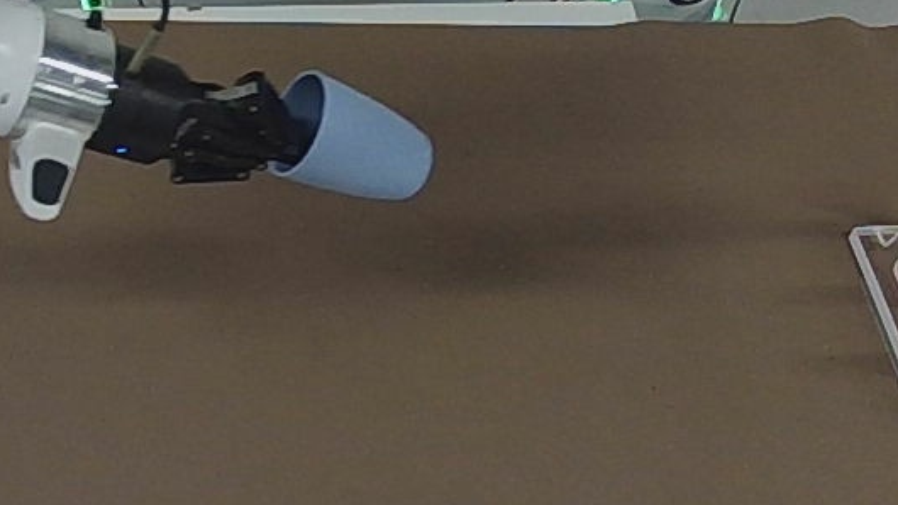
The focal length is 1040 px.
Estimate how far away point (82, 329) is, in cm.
99.5
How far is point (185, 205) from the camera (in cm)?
108.3
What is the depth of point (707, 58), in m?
1.212
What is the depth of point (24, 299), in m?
1.015
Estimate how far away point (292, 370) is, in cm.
97.4
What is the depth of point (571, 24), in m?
1.247
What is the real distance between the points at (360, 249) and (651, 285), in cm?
29.3
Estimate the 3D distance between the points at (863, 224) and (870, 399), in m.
0.204
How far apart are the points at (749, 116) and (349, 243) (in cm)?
48.2
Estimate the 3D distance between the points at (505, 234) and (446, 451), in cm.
24.9
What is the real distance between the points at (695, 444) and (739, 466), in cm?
4.1
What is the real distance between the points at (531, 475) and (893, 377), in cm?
36.4
